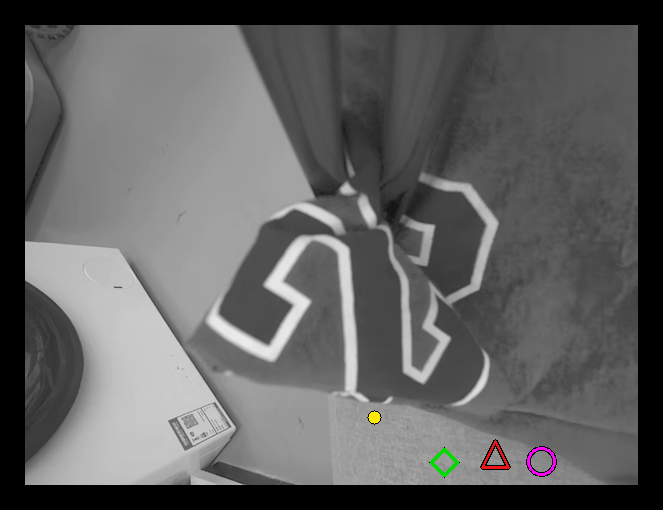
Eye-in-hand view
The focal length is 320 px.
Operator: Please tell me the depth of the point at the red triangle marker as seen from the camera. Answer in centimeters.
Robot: 14.4
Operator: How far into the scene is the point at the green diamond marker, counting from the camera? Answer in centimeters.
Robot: 15.9
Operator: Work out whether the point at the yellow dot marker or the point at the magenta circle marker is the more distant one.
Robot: point at the yellow dot marker
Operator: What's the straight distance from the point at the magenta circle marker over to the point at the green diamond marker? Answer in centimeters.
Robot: 4.8
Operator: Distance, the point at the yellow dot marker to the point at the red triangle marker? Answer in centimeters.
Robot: 6.7
